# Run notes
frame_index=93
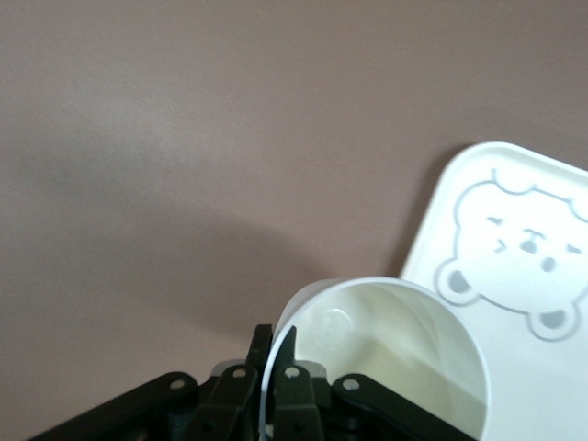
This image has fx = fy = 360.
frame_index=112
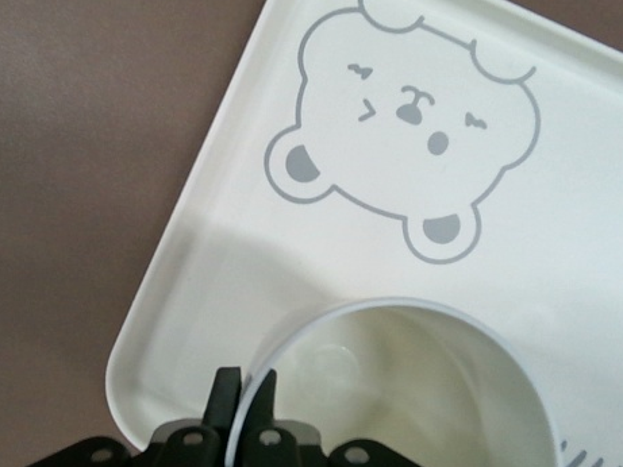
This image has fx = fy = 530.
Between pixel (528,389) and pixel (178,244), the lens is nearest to pixel (528,389).
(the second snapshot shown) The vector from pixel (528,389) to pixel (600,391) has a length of 9.7 cm.
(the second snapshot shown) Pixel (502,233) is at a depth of 21.8 cm.
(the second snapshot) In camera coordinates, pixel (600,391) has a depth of 22.5 cm.
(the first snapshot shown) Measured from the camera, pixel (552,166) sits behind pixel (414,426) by 12.2 cm.
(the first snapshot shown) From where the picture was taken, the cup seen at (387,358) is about 18.7 cm away.
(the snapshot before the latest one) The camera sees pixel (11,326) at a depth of 25.0 cm.
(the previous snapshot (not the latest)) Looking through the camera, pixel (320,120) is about 23.0 cm away.
